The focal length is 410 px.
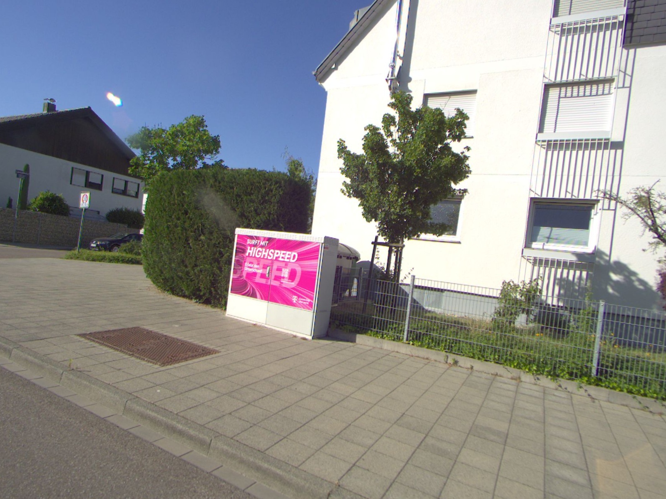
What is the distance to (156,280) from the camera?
9085 mm

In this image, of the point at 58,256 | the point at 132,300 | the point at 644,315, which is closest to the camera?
the point at 132,300

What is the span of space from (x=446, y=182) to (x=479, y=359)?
3.29 metres

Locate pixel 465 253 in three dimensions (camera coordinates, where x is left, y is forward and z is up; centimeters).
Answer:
(-357, 1132, -11)

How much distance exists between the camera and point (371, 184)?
830 centimetres

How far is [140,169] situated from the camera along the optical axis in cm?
1833

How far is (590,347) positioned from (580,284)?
4702 millimetres

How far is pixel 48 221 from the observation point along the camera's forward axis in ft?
77.2

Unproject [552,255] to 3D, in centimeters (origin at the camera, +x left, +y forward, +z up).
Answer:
(-529, 1023, -14)

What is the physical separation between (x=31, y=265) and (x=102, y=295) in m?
6.91

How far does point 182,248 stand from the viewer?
8.52m

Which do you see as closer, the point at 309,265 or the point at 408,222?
the point at 309,265

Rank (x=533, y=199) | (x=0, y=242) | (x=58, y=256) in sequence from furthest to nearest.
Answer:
(x=0, y=242)
(x=58, y=256)
(x=533, y=199)

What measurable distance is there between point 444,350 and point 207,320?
4024 millimetres

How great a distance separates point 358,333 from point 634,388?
3727mm

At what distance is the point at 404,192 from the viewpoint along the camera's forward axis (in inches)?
311

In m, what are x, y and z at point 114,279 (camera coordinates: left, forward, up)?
(6.13, 11.15, -0.80)

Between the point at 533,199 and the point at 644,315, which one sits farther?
the point at 533,199

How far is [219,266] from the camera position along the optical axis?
8.01 m

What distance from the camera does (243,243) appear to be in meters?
7.61

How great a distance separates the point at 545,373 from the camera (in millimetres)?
5635

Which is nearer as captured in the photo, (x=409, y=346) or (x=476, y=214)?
(x=409, y=346)

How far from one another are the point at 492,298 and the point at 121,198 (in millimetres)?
31289
